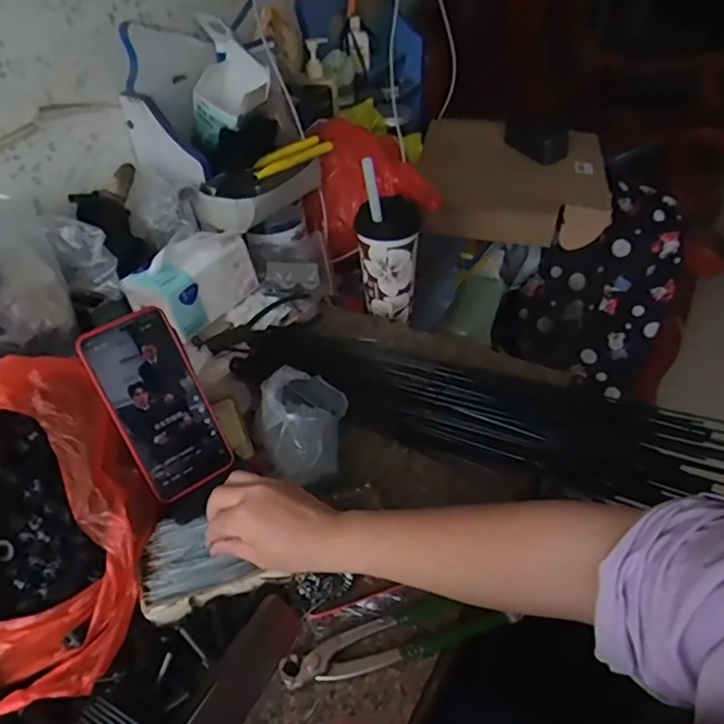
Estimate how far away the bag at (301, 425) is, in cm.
61.3
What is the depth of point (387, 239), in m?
0.765
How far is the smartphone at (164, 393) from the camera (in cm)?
53.0
